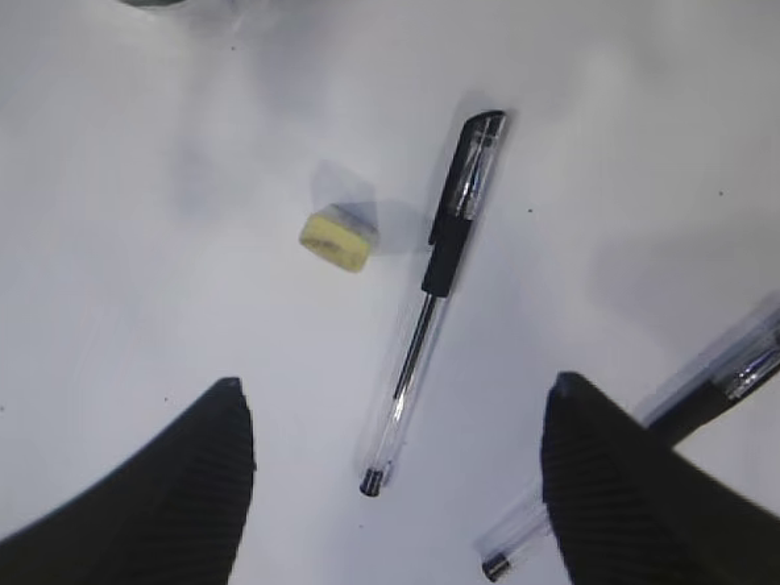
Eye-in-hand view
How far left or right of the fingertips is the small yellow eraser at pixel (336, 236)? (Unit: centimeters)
1.6 cm left
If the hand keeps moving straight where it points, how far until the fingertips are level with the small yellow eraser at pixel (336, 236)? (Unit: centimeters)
approximately 9.2 cm
